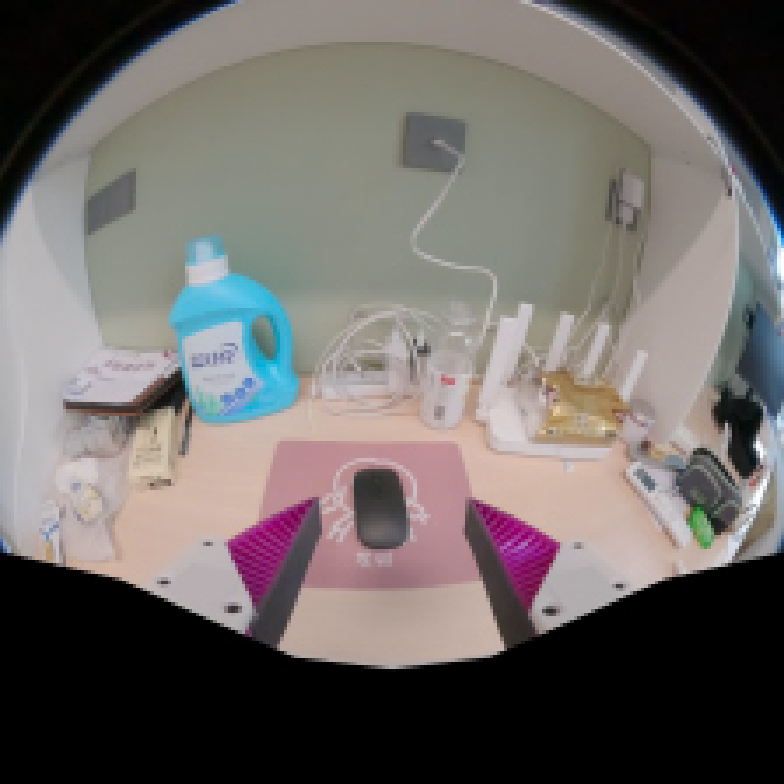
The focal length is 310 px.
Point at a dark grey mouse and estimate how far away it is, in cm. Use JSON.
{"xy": [383, 512], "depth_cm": 31.7}
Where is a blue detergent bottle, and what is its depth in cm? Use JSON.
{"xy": [222, 337], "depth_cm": 35.4}
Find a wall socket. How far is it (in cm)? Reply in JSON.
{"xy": [435, 145], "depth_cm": 31.5}
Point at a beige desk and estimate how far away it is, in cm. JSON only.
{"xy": [211, 484], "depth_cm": 34.1}
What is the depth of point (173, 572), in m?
0.067
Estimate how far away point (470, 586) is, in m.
0.267
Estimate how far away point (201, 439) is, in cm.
40.2
